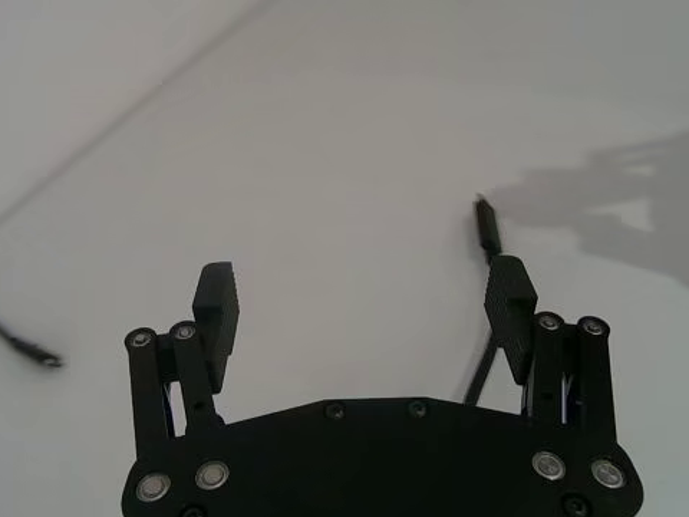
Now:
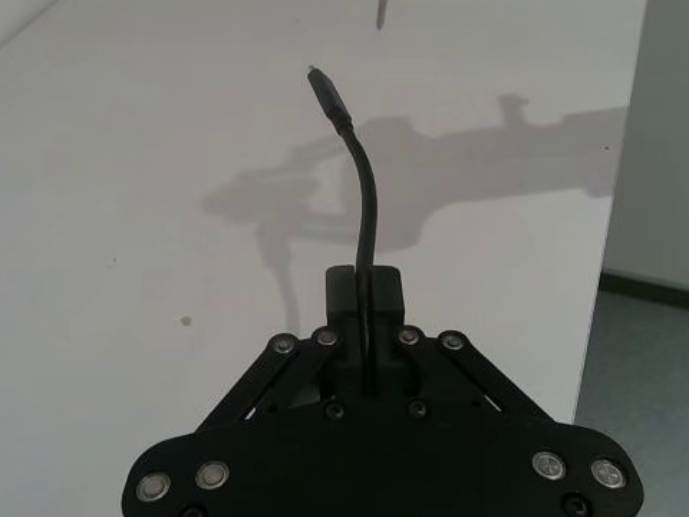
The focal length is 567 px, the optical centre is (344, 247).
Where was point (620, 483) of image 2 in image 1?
on the gripper
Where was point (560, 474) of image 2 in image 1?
on the gripper
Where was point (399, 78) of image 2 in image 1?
[618, 118]
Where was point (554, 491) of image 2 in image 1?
on the gripper
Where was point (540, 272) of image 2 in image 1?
out of view
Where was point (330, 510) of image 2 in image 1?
on the gripper
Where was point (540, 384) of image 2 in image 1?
out of view
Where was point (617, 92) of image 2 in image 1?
out of view
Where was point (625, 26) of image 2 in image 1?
out of view
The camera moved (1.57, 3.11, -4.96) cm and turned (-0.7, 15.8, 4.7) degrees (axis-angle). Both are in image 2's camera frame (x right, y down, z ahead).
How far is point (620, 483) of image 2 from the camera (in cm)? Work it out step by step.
In image 1: it moves with the camera, so can't triangulate
Depth by eye: about 10.4 cm
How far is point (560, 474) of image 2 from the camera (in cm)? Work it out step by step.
In image 1: it moves with the camera, so can't triangulate
Depth by eye: about 10.4 cm
